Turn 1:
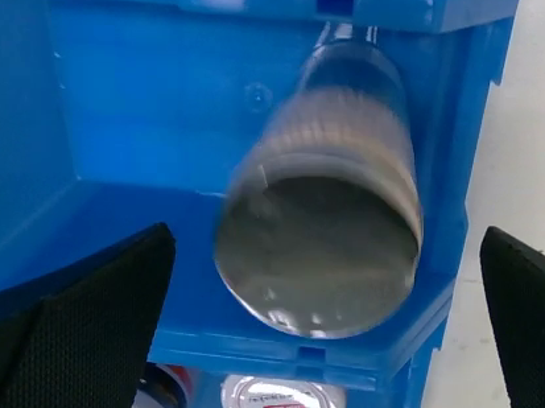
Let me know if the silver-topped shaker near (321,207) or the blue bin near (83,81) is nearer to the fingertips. Nearer: the silver-topped shaker
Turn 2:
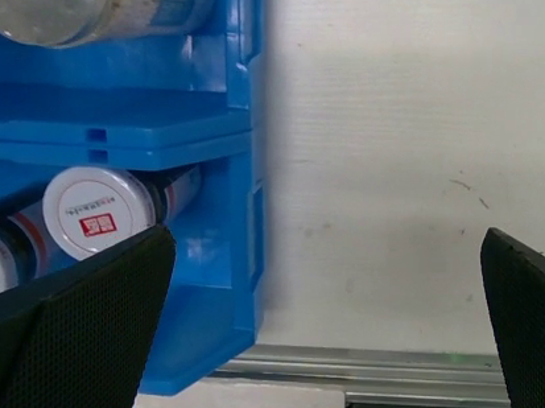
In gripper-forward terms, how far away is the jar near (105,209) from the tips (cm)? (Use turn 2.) It's 8.6 cm.
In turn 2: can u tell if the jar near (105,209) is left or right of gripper Left!
